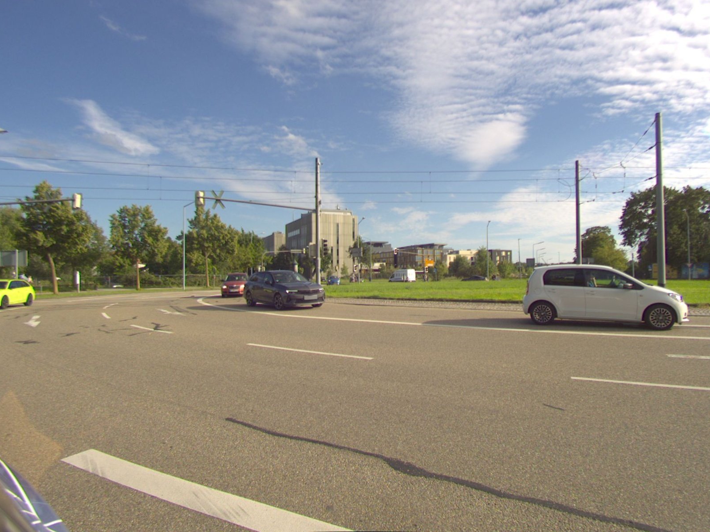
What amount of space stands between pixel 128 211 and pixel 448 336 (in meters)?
47.6

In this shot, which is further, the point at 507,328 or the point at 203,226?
the point at 203,226

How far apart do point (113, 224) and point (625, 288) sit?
48591 millimetres

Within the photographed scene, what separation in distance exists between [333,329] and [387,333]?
1.43 meters

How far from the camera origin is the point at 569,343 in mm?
8031

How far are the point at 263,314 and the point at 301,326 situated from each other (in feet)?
13.4

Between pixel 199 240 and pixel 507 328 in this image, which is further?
pixel 199 240

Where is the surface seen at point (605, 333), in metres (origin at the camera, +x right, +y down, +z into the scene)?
(5.31, 1.39, 9.21)

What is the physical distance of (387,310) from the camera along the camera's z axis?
15442 millimetres

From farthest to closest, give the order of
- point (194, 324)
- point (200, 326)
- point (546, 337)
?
point (194, 324), point (200, 326), point (546, 337)

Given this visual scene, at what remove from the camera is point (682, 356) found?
6.80m

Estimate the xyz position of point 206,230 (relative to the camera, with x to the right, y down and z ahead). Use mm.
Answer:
(-19076, -4403, 57557)

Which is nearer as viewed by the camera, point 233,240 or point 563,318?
point 563,318

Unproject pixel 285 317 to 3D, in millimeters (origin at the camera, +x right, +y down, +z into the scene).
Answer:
(-2245, 1602, 14343)

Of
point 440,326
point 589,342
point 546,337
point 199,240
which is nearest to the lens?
point 589,342

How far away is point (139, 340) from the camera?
391 inches

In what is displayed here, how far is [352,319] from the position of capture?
42.8 feet

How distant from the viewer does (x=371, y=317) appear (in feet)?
43.7

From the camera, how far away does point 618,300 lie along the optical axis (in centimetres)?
981

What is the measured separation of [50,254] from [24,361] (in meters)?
37.7

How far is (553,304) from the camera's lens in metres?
10.5

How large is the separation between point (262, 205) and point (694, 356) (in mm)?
25039

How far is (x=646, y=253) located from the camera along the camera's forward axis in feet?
256
